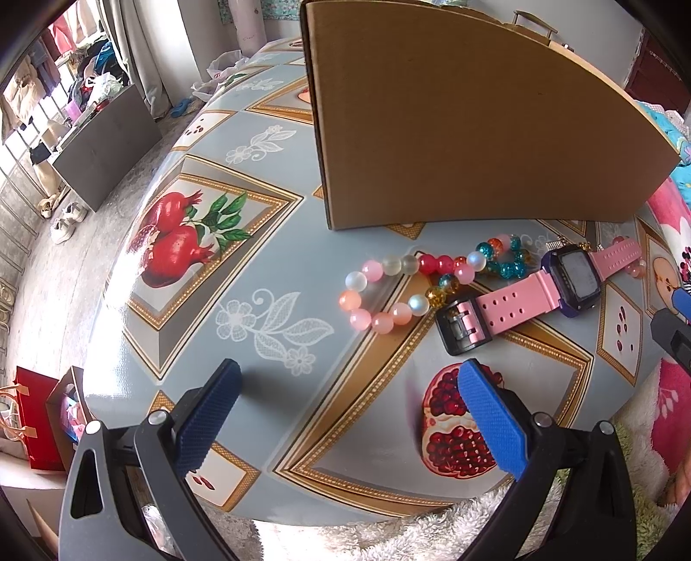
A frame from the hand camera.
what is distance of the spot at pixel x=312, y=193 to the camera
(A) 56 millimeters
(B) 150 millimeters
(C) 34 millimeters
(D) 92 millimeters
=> B
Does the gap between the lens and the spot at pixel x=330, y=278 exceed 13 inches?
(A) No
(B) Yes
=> A
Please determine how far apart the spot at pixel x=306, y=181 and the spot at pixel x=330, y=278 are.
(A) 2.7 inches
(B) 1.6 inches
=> A
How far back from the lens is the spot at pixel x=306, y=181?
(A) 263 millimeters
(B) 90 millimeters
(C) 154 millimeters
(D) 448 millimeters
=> C
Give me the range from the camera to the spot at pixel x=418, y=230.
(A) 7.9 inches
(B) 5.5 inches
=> B
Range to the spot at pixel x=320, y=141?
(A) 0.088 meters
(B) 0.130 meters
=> A
